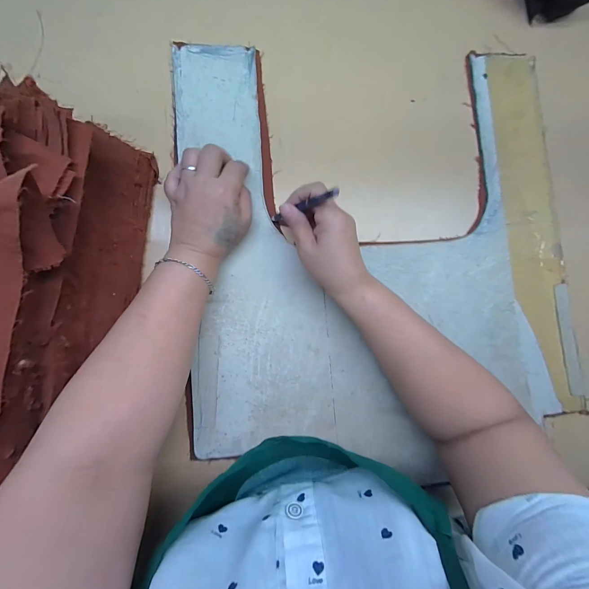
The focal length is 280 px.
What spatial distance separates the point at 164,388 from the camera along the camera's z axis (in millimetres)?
227

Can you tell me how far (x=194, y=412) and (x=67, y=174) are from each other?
9.68 inches

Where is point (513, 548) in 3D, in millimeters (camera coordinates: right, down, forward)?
(126, 146, 164)

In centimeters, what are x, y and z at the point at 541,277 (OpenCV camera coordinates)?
(31.2, -2.2, 34.7)

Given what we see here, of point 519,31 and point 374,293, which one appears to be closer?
point 374,293

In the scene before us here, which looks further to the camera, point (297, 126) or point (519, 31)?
point (519, 31)

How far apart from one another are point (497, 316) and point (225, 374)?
330mm

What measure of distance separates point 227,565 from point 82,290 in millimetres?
248

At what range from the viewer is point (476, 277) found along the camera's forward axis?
13.34 inches

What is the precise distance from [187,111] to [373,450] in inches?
17.33

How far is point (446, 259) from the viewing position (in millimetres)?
340

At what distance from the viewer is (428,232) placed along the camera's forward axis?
13.35 inches

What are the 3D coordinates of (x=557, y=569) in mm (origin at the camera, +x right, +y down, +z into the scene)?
(135, 141, 146)

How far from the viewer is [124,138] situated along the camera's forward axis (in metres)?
0.292

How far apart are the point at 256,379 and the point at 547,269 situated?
38.3cm

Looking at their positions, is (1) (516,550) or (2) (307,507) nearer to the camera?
(1) (516,550)

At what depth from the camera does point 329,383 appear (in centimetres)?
32.0

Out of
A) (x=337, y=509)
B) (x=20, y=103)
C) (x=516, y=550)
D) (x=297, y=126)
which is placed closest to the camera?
(x=516, y=550)

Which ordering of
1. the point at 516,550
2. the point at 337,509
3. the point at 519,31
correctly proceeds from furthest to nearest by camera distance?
the point at 519,31
the point at 337,509
the point at 516,550

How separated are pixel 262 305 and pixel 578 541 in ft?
0.908

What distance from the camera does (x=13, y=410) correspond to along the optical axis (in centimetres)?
21.6

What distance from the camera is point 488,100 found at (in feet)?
1.145

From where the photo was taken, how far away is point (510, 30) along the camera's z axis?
368 mm
